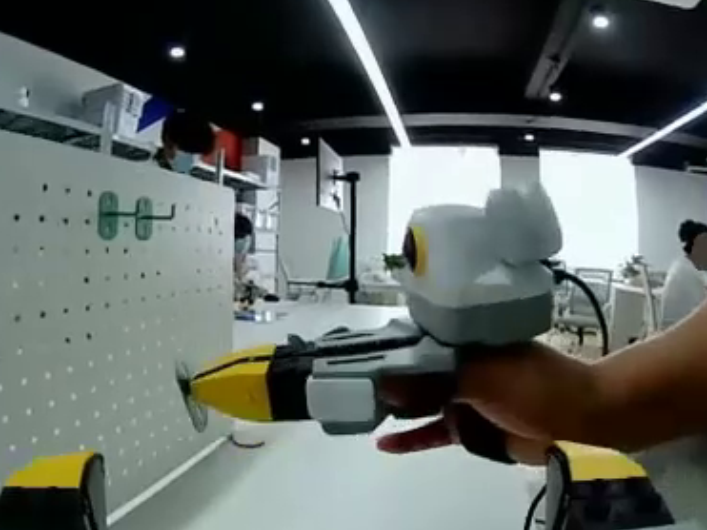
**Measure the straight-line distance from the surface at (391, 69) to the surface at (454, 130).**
183.7 centimeters.

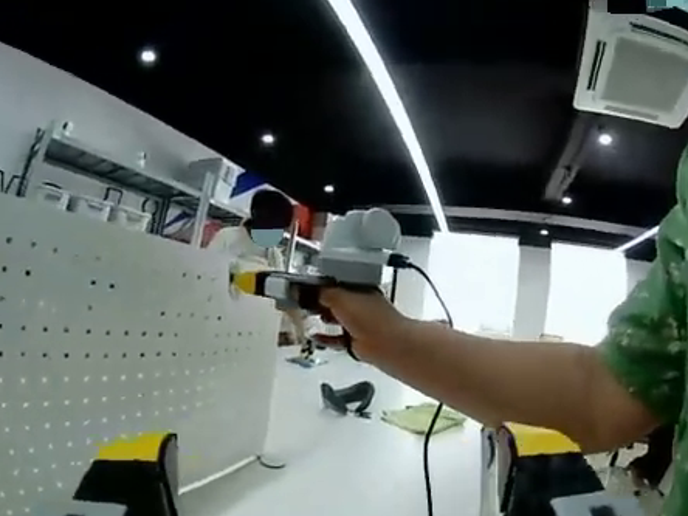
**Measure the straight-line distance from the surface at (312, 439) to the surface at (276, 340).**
28.6 centimeters.

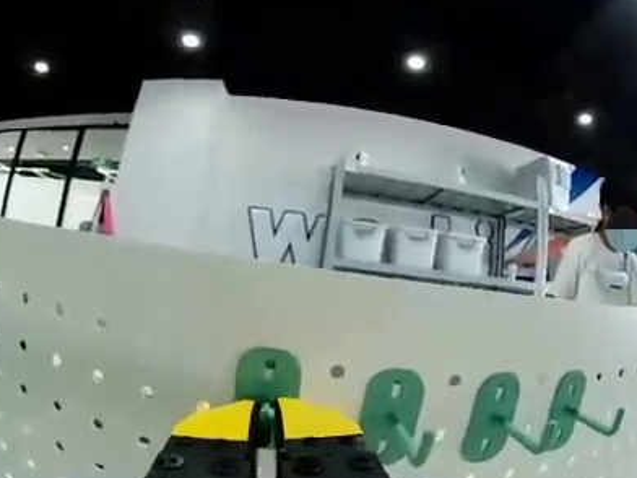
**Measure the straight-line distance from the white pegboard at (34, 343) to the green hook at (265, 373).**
11.7 centimeters.

